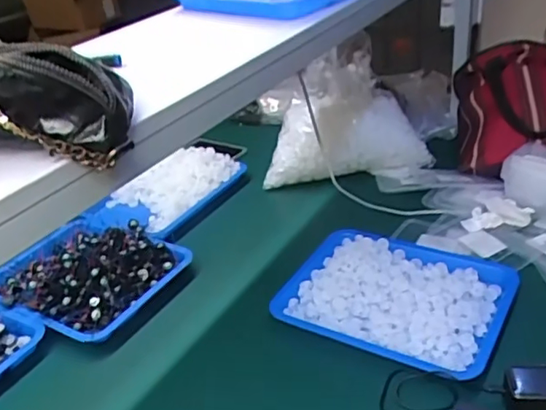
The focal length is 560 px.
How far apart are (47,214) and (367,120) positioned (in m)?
0.731

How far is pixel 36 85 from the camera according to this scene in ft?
1.430

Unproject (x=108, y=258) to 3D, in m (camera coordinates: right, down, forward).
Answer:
(-0.271, 0.089, 0.937)

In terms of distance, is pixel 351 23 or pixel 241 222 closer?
pixel 351 23

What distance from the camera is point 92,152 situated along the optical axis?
46.6cm

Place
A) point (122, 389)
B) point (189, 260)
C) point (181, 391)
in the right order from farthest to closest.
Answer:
point (189, 260)
point (122, 389)
point (181, 391)

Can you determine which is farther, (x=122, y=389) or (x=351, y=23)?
(x=122, y=389)

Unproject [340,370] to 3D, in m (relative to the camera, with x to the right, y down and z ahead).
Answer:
(0.095, 0.234, 0.797)

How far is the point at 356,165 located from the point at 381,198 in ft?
0.366

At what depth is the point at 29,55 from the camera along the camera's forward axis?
1.404 feet

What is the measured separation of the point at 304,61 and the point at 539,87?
656 millimetres

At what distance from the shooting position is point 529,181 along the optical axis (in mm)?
976

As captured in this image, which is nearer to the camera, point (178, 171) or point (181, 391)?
point (181, 391)

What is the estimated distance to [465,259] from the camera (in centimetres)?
91.7

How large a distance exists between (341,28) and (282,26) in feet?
0.265

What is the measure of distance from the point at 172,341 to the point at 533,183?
67.9cm

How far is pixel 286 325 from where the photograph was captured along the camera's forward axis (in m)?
0.851

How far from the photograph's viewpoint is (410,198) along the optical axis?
106.5 cm

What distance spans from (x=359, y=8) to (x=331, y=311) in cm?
44.0

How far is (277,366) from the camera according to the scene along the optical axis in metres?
0.828

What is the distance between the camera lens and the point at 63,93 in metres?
0.444

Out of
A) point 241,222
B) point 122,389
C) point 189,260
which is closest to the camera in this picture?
point 122,389

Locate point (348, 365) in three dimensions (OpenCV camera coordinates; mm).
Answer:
(107, 227, 794)
